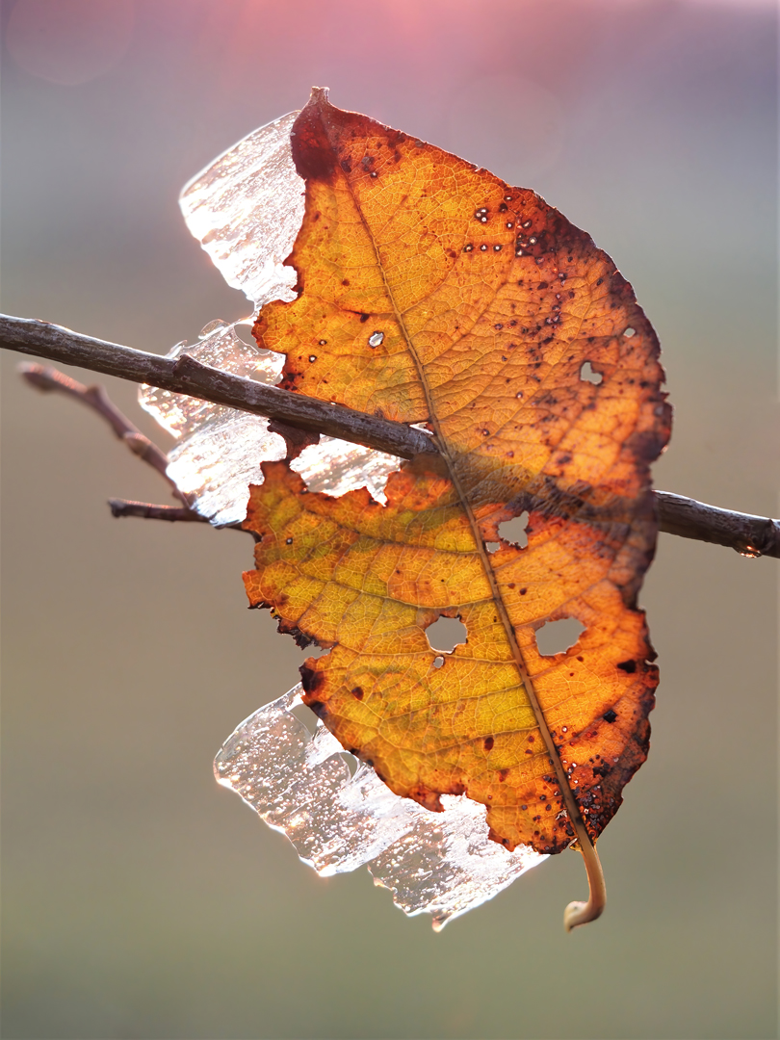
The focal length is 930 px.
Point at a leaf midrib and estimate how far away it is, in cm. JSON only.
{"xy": [477, 533], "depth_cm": 6.9}
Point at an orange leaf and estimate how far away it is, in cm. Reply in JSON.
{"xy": [506, 444], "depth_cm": 6.8}
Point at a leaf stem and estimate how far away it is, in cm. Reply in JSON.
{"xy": [595, 895], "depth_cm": 7.3}
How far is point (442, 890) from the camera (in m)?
0.079
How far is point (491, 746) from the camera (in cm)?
7.2
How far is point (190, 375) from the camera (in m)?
0.066
